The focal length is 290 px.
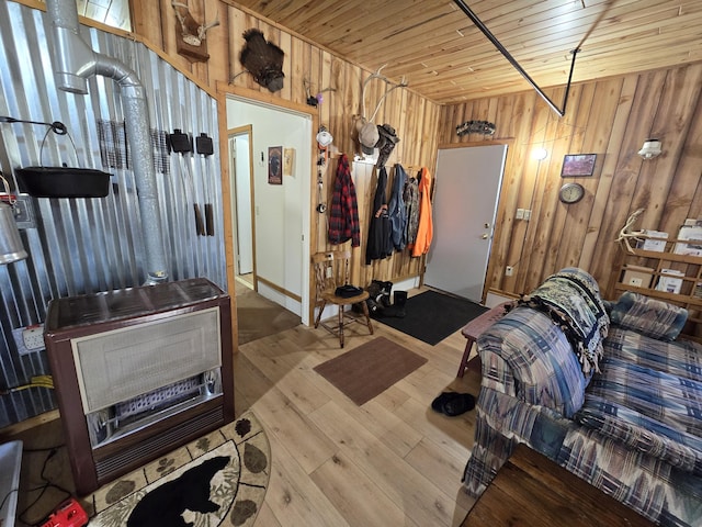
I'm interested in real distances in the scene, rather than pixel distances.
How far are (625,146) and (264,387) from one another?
388 centimetres

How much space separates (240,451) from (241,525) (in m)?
0.39

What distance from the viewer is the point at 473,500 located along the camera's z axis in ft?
4.75

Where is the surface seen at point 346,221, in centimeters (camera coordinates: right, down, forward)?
(-5, -44, 306)

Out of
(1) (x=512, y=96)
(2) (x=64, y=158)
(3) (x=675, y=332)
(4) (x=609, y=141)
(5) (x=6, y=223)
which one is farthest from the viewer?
(1) (x=512, y=96)

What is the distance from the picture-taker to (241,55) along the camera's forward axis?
209 centimetres

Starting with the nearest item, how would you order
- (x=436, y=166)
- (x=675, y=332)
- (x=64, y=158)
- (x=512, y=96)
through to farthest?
(x=64, y=158), (x=675, y=332), (x=512, y=96), (x=436, y=166)

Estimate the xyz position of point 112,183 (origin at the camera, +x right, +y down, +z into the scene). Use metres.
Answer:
(-1.41, -0.47, 1.72)

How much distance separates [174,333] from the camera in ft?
4.86

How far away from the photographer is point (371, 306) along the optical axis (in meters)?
3.39

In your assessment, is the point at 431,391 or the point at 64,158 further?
the point at 431,391

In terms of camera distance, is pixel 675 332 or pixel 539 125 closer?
pixel 675 332

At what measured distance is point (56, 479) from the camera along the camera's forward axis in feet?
4.76

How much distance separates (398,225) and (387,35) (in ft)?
6.39

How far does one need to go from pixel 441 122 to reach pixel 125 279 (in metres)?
4.04

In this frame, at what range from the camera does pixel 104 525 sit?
125 cm

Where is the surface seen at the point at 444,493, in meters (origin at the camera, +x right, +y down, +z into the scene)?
(0.47, 1.15, 1.46)

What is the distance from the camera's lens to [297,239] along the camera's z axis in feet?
10.4

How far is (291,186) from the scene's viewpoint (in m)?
3.13

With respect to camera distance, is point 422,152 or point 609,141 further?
point 422,152

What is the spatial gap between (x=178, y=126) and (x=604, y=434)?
273cm

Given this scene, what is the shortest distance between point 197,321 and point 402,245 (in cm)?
280

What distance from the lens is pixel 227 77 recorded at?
6.77ft
